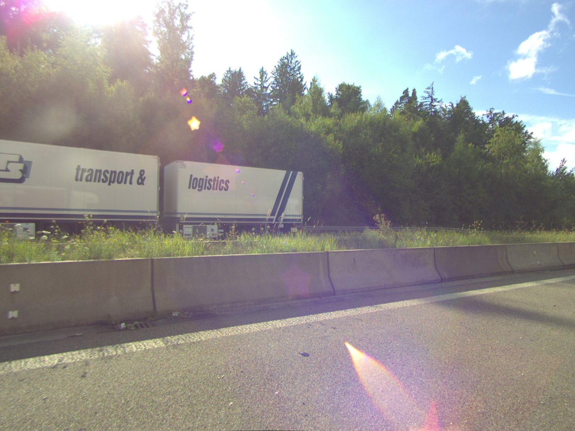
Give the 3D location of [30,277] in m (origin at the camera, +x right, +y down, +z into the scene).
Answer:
(-3.43, 0.80, 4.55)

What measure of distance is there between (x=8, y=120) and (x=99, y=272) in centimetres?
2151

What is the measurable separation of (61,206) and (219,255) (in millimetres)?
11625

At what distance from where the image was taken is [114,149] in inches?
912

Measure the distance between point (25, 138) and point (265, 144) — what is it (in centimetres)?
1791

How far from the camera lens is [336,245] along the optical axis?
862 centimetres

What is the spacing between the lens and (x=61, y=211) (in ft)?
47.0

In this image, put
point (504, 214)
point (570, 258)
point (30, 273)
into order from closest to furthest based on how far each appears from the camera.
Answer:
point (30, 273)
point (570, 258)
point (504, 214)

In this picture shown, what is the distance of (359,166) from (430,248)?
3016 cm

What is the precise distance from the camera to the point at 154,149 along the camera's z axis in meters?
25.9

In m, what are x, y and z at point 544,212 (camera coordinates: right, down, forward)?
(43.24, -0.42, 62.02)

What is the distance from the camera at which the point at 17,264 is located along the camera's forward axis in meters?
4.47

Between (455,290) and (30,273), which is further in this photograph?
(455,290)

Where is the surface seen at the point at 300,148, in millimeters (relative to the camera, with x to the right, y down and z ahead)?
(1150, -5886, 32292)

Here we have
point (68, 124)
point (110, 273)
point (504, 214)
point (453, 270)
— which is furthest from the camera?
point (504, 214)

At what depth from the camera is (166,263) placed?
5534 mm

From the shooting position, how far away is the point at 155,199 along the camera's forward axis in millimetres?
16271

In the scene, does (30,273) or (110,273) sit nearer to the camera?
(30,273)

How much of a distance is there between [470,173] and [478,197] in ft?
11.0

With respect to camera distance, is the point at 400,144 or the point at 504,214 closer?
the point at 400,144

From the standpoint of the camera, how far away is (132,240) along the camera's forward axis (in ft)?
21.8

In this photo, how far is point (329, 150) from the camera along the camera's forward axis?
34840 mm

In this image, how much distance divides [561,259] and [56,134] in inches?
1041
